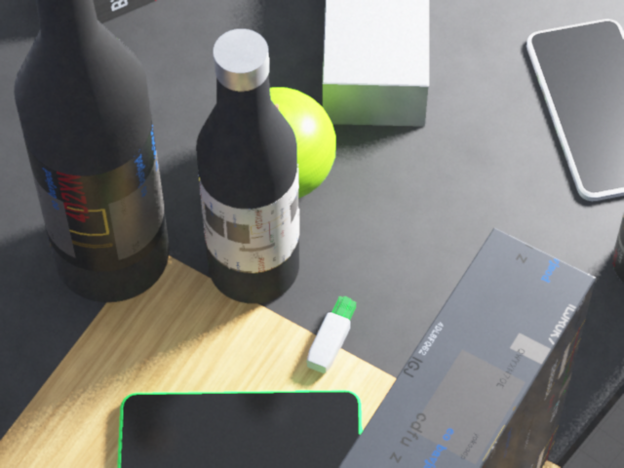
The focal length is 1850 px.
<question>How far away does the plug at (331, 335) sit from the point where this was shot? Answer in centimeters. A rough figure will do.</question>
<answer>117</answer>
<question>Estimate the distance between the camera and pixel (530, 229). Answer in centimeters. A rough figure will do.</question>
<answer>123</answer>
<question>Compute the depth of the bottle at (248, 177) in camera coordinates. Answer in centimeters. A rough figure will do.</question>
<answer>108</answer>
<question>What's the range from the camera to the phone at (586, 100)? Answer in centimeters. A rough figure will do.</question>
<answer>127</answer>
<question>Tell me the distance between the phone at (586, 100) and pixel (398, 377). Answer in centimeters. A rough figure will do.</question>
<answer>41</answer>
<question>How far back from the lens is pixel (130, 119)? Answer in centimeters. A rough figure will do.</question>
<answer>105</answer>
<question>From the camera's viewpoint, is pixel (398, 377) closer in than pixel (122, 157)? Return a boolean.</question>
<answer>true</answer>
<question>Check: pixel (542, 419) nearer than 70cm to camera? Return a boolean.</question>
<answer>false</answer>
